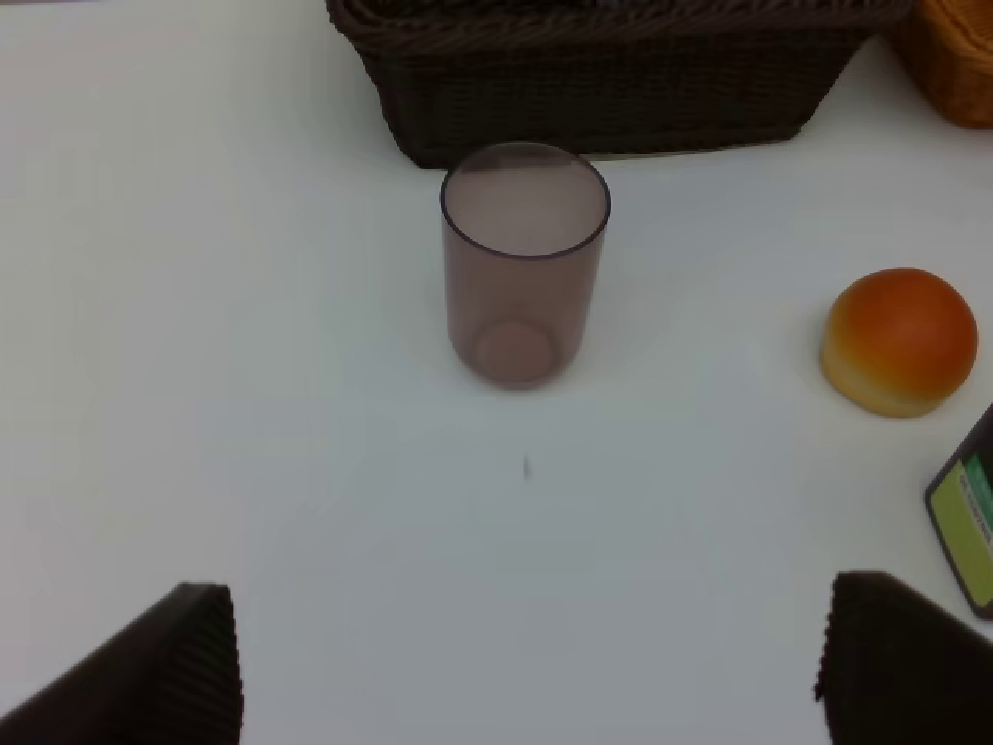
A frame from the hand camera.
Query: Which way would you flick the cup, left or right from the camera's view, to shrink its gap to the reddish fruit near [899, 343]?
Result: right
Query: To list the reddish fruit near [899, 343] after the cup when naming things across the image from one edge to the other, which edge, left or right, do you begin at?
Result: left
